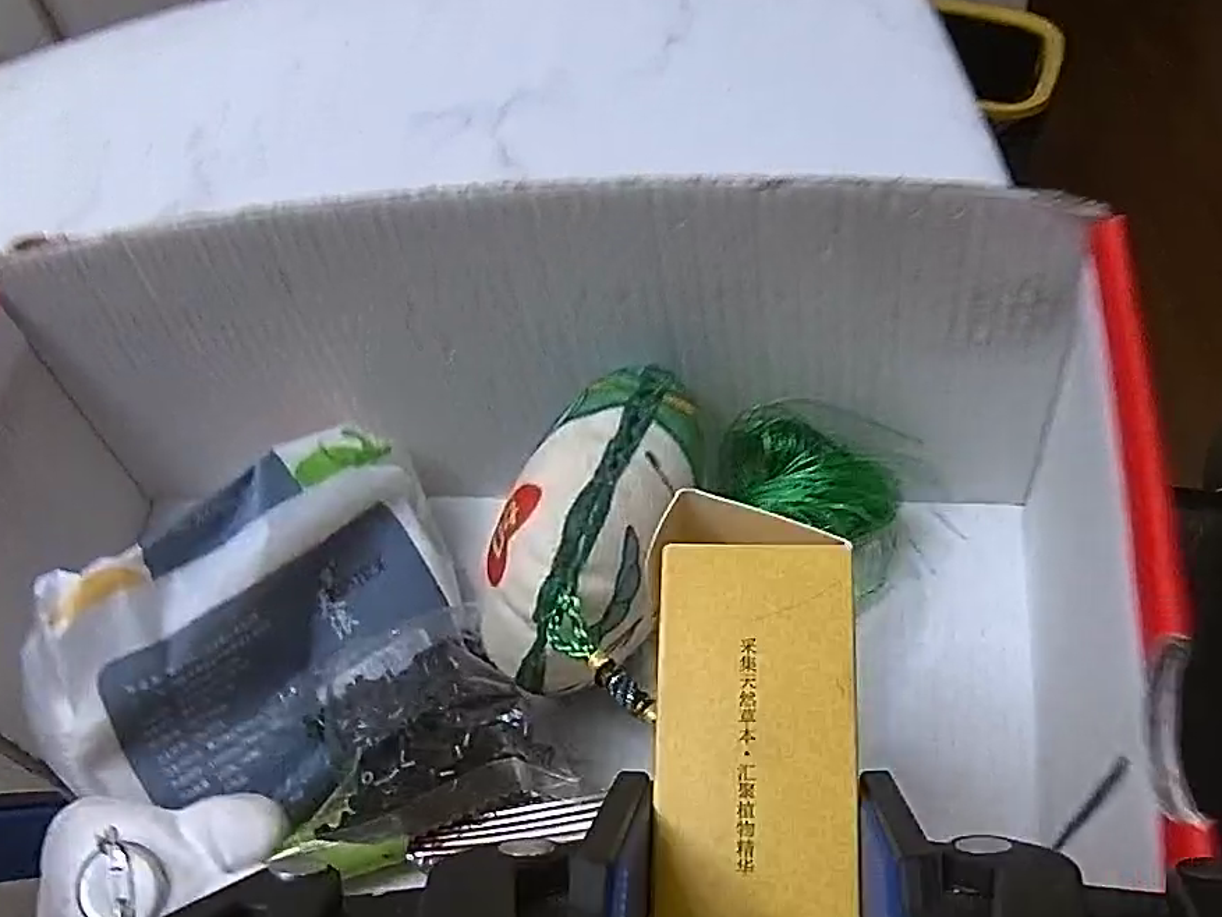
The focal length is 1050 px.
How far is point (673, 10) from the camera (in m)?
0.41
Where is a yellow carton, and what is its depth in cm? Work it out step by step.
Location: (757, 736)
Opposite edges: (654, 742), (858, 745)
Span in the image = √((858 - 654)² + (745 - 742)²) = 204 px
Real span ≈ 2.6 cm
Distance from the camera = focal length · real span / span in the image = 1050 · 2.6 / 204 = 13.4 cm
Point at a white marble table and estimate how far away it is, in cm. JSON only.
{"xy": [346, 53], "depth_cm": 42.1}
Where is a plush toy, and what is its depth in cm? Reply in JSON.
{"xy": [130, 861], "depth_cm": 15.4}
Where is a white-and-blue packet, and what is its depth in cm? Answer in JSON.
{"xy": [262, 625], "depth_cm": 21.1}
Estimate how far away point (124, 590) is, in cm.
20.3
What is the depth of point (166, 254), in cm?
21.0
